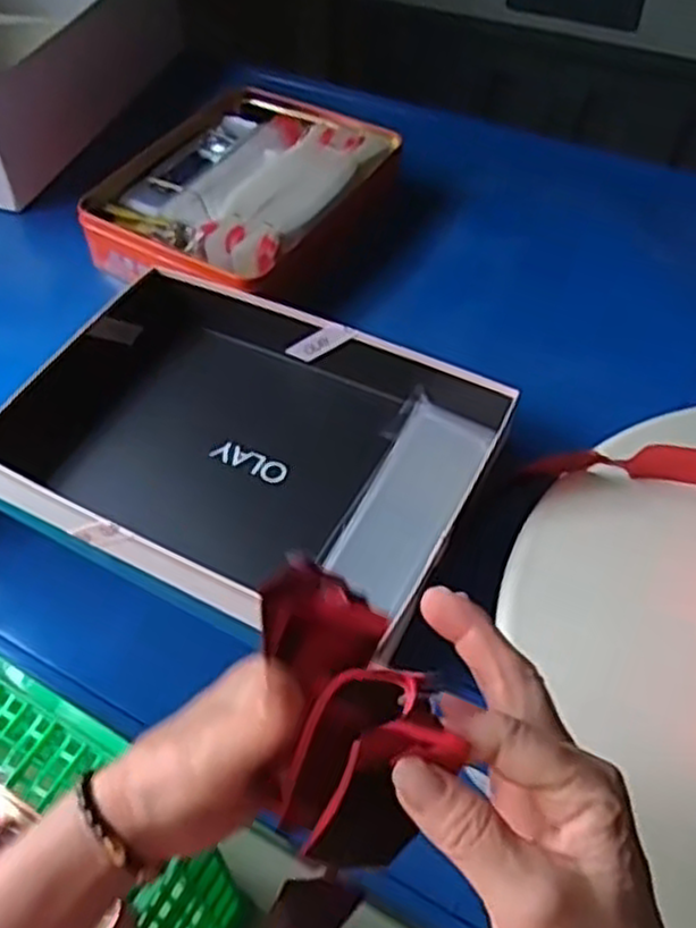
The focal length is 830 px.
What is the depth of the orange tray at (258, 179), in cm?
74.6
